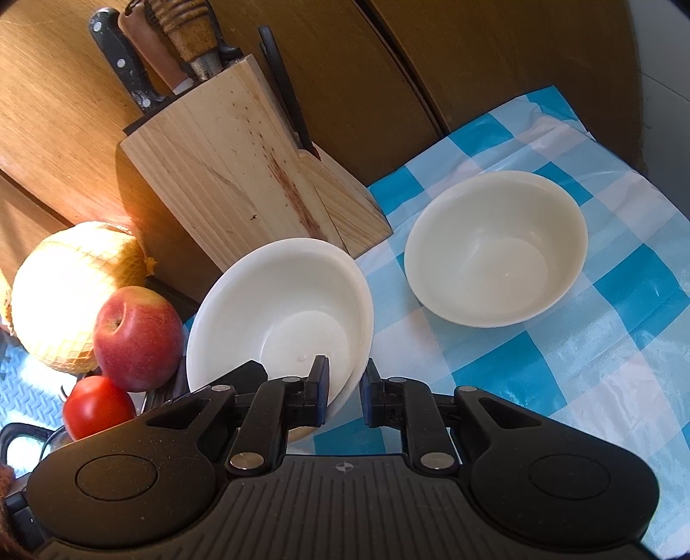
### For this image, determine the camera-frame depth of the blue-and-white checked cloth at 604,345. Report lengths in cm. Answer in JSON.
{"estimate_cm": 14.0}

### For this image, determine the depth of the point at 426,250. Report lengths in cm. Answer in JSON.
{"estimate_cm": 20.4}

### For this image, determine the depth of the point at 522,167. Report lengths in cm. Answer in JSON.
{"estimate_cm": 23.6}

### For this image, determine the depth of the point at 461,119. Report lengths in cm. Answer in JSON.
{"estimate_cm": 28.7}

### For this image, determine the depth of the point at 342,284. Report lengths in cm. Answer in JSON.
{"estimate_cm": 15.6}

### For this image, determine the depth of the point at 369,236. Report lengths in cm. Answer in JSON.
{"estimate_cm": 28.1}

